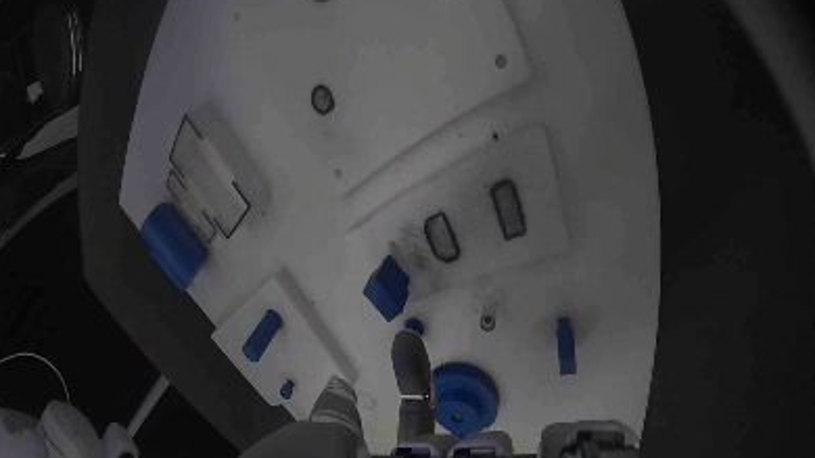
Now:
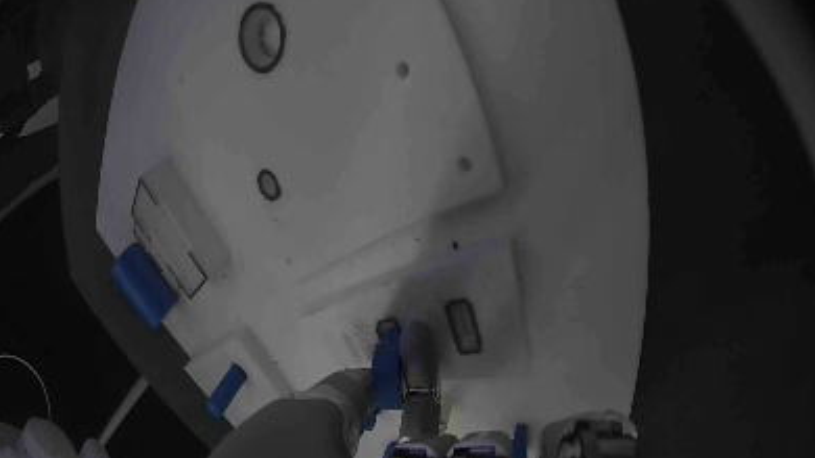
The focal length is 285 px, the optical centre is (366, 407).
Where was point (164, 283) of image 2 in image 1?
[194, 239]
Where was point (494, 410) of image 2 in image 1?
[538, 308]
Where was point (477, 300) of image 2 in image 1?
[519, 180]
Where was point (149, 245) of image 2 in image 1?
[183, 196]
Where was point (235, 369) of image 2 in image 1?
[269, 315]
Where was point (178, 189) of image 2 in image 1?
[220, 127]
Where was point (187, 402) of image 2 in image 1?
[208, 390]
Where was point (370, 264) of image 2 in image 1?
[417, 168]
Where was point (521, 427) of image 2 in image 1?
[564, 322]
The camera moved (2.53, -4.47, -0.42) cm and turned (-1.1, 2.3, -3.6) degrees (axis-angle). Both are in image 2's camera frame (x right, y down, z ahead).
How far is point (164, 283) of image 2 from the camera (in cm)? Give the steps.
In image 1: (194, 239)
Lens distortion: too large to triangulate
Estimated depth ≈ 20.1 cm
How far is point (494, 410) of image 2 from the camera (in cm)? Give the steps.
In image 1: (538, 308)
Lens distortion: too large to triangulate
Estimated depth ≈ 15.4 cm
